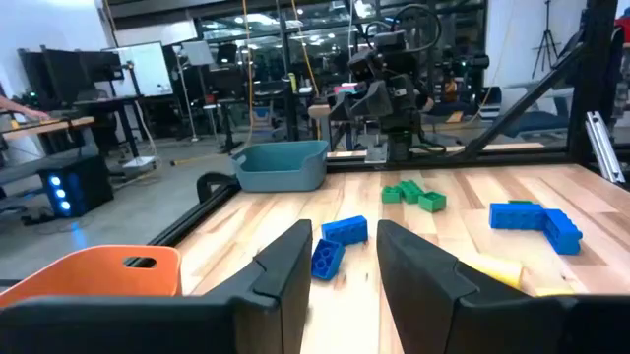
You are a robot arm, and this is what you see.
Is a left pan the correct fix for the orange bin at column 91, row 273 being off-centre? yes
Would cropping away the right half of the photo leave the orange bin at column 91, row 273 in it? yes
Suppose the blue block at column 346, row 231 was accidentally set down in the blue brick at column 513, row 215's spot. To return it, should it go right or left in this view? left
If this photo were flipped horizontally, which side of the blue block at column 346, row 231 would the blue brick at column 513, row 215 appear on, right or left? left
